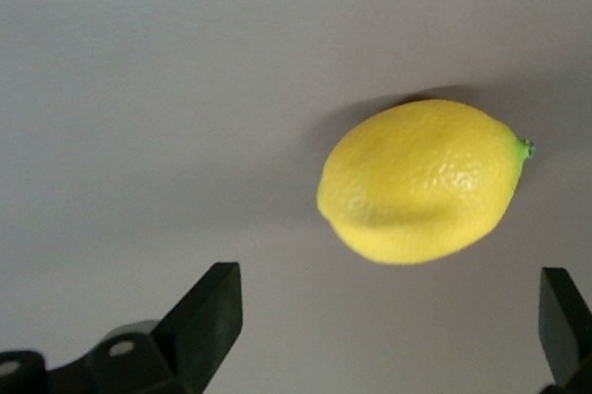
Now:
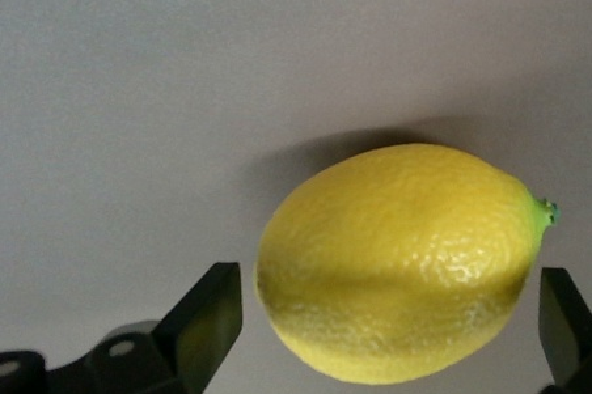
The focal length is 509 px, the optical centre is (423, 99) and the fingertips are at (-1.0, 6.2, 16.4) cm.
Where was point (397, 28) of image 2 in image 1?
[420, 19]
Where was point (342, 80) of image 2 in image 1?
[380, 58]
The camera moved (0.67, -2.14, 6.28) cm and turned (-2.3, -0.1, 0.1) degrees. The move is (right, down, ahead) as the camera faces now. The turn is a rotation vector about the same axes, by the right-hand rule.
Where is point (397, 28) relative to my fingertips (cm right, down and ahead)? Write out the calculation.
In image 1: (420, 19)
Lens distortion: small
With the camera's turn undone = (420, 19) rotated by (2.3, 0.1, -0.1) degrees = (421, -2)
Disparity in y = -2 - 28 = -30 px
Pixels from centre = -2 - 99 = -101 px
Depth = (focal length × move down - pixels from centre × move ahead) / disparity = (509 × (-2.14) - (-101) × 6.28) / (-30) = (-1089.26 - (-634.28)) / (-30) = -454.98 / (-30) = 15.2 cm
Right of the camera = (x - centre x) × depth / focal length = (397 - 423) × 15.2 / 509 = -0.8 cm
Down from the camera = (y - centre y) × depth / focal length = (28 - 99) × 15.2 / 509 = -2.1 cm
From the fingertips = (right, down, depth) - fingertips = (-0.8, -2.1, 15.2) - (-1.0, 6.2, 16.4) = (0.2, -8.3, -1.2) cm
Between the fingers? no
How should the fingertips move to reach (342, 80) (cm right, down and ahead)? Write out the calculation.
In image 1: (380, 58)
Lens distortion: small
With the camera's turn undone = (380, 58) rotated by (2.3, 0.1, -0.1) degrees = (381, 37)
Disparity in y = 37 - 80 = -43 px
Pixels from centre = 37 - 99 = -62 px
Depth = (focal length × move down - pixels from centre × move ahead) / disparity = (509 × (-2.14) - (-62) × 6.28) / (-43) = (-1089.26 - (-389.36)) / (-43) = -699.9 / (-43) = 16.3 cm
Right of the camera = (x - centre x) × depth / focal length = (342 - 423) × 16.3 / 509 = -2.6 cm
Down from the camera = (y - centre y) × depth / focal length = (80 - 99) × 16.3 / 509 = -0.6 cm
From the fingertips = (right, down, depth) - fingertips = (-2.6, -0.6, 16.3) - (-1.0, 6.2, 16.4) = (-1.6, -6.8, -0.1) cm
Between the fingers? no
